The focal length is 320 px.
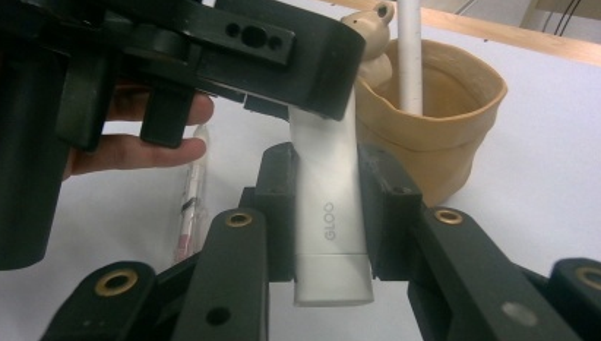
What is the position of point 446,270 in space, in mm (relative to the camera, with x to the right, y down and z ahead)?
(27, 18, 58)

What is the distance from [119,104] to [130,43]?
0.264ft

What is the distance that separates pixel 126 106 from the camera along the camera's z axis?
0.149 m

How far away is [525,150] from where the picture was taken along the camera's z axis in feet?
0.738

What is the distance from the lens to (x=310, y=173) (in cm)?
8.5

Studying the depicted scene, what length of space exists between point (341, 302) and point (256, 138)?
0.187m

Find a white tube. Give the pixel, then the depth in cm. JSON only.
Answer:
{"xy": [329, 217], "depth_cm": 8.3}

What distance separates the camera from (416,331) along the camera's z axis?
5.85 inches

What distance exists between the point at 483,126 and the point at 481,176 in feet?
0.260

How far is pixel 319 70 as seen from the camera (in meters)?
0.067

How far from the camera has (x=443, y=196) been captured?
0.595ft

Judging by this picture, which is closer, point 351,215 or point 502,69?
point 351,215

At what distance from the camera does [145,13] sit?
73 mm

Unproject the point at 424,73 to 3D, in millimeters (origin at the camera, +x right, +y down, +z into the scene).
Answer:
(74, -58, 189)

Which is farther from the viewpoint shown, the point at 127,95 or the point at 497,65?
the point at 497,65

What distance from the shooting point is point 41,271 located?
0.594 feet

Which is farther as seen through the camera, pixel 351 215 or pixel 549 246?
pixel 549 246

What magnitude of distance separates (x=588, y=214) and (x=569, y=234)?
2.2 cm

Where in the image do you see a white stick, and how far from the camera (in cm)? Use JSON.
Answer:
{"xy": [410, 47], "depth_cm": 17.1}
